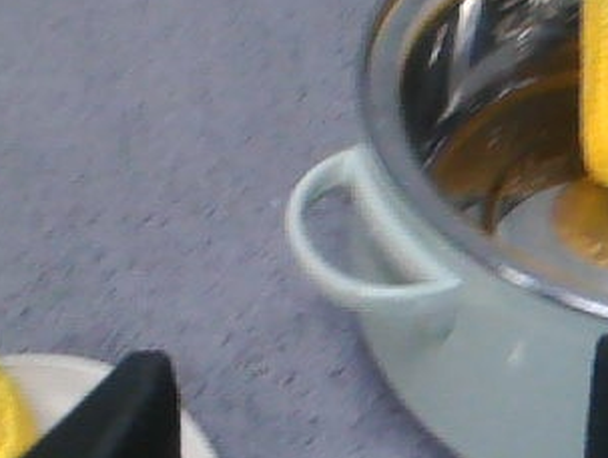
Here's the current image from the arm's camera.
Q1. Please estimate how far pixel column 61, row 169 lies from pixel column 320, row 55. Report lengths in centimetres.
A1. 16.1 cm

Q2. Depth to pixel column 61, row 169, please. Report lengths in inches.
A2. 21.3 in

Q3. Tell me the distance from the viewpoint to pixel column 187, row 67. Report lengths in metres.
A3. 0.589 m

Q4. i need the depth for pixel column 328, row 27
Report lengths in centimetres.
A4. 60.2 cm

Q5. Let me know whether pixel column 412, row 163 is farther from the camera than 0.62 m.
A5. nope

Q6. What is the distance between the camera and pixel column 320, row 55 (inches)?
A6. 23.0 in

